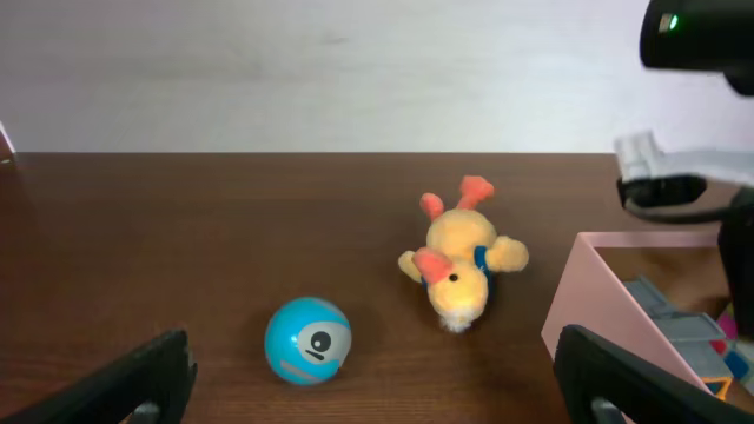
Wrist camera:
Once the image is turned upside down by a half-turn rotation, is the yellow plush duck on the left or right of the blue ball?
a. left b. right
-> a.
If the image's left-right axis were reversed, which side of the yellow plush duck would the blue ball be on: right or left?
a. left b. right
-> b.
